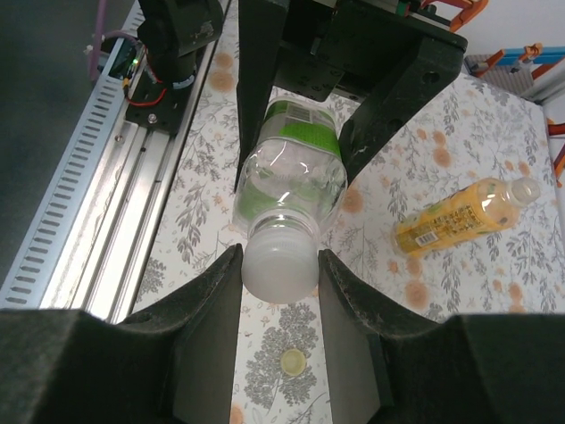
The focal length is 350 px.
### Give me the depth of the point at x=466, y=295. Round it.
0.55 m

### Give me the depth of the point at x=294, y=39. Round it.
0.19 m

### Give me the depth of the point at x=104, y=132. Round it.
0.46 m

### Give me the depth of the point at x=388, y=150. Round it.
0.60 m

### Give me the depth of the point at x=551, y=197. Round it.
0.69 m

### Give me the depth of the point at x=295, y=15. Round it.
0.17 m

